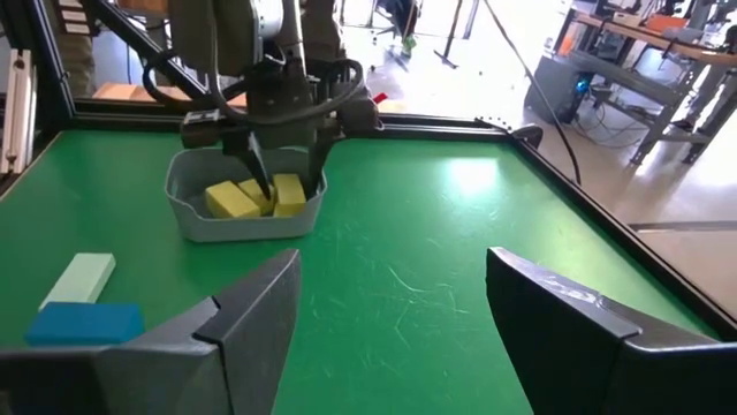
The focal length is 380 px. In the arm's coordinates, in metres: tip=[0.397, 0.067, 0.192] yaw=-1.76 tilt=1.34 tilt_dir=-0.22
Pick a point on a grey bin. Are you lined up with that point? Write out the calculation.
Grey bin: at (200, 167)
Going straight down, the gripper lands: below the image
Gap right in the image ≈ -0.178 m
Gap up in the image ≈ 0.284 m
Image right, in the arm's axes = (cos(yaw), sin(yaw)) = (cos(-1.76), sin(-1.76)) = (-0.188, -0.982)
Image up, in the arm's axes = (-sin(yaw), cos(yaw)) = (0.982, -0.188)
Move = gap right × image right + gap up × image up = -0.178 × (-0.188, -0.982) + 0.284 × (0.982, -0.188) = (0.312, 0.121) m
New position = tip + move = (0.397, 0.067) + (0.312, 0.121) = (0.709, 0.188) m
Length of the move = √(0.312² + 0.121²) = 0.335 m
Lined up (within 0.02 m)? 0.335 ≥ 0.02, so no
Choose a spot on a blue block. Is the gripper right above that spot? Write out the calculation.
Blue block: at (70, 323)
Going straight down, the gripper lands: below the image
Gap right in the image ≈ -0.197 m
Gap up in the image ≈ 0.087 m
Image right, in the arm's axes = (cos(yaw), sin(yaw)) = (cos(-1.76), sin(-1.76)) = (-0.188, -0.982)
Image up, in the arm's axes = (-sin(yaw), cos(yaw)) = (0.982, -0.188)
Move = gap right × image right + gap up × image up = -0.197 × (-0.188, -0.982) + 0.087 × (0.982, -0.188) = (0.122, 0.177) m
New position = tip + move = (0.397, 0.067) + (0.122, 0.177) = (0.519, 0.244) m
Length of the move = √(0.122² + 0.177²) = 0.215 m
Lined up (within 0.02 m)? 0.215 ≥ 0.02, so no
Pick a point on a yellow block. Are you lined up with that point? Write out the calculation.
Yellow block: at (228, 202)
Going straight down, the gripper lands: below the image
Gap right in the image ≈ -0.136 m
Gap up in the image ≈ 0.241 m
Image right, in the arm's axes = (cos(yaw), sin(yaw)) = (cos(-1.76), sin(-1.76)) = (-0.188, -0.982)
Image up, in the arm's axes = (-sin(yaw), cos(yaw)) = (0.982, -0.188)
Move = gap right × image right + gap up × image up = -0.136 × (-0.188, -0.982) + 0.241 × (0.982, -0.188) = (0.262, 0.088) m
New position = tip + move = (0.397, 0.067) + (0.262, 0.088) = (0.659, 0.155) m
Length of the move = √(0.262² + 0.088²) = 0.276 m
Lined up (within 0.02 m)? 0.276 ≥ 0.02, so no
